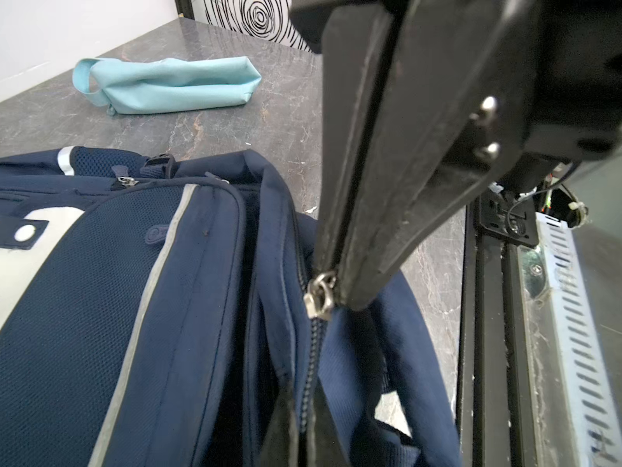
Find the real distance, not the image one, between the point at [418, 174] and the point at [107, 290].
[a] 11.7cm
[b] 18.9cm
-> b
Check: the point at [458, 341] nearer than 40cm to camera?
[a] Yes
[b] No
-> a
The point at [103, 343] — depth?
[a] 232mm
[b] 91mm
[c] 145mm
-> c
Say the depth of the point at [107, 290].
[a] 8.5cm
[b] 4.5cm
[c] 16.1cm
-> c
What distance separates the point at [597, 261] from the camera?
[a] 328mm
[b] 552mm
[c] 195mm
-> a
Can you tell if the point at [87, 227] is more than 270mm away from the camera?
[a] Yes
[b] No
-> b
